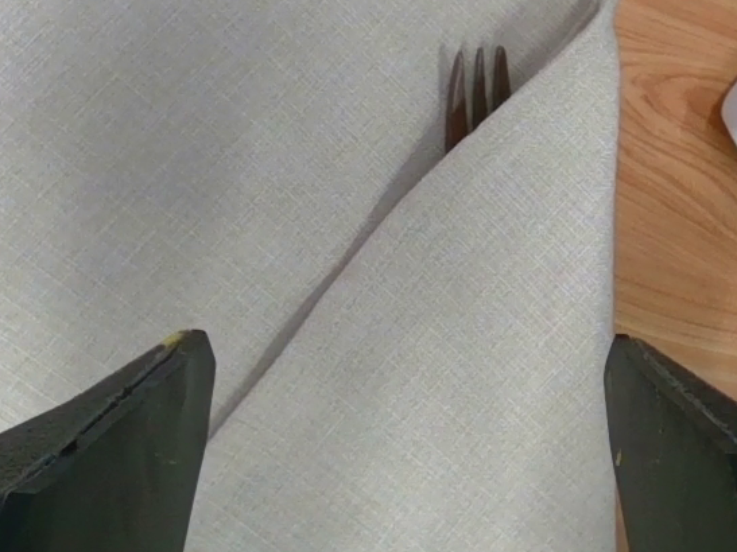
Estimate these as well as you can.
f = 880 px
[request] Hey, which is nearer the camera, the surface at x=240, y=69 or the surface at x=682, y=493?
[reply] The surface at x=682, y=493 is closer to the camera.
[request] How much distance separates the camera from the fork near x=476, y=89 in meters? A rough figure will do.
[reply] Roughly 0.27 m.
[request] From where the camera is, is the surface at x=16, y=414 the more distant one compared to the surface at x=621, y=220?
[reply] no
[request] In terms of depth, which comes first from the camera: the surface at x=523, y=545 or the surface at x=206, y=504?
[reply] The surface at x=206, y=504 is closest.
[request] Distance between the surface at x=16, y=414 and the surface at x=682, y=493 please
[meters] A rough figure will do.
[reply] About 0.19 m.
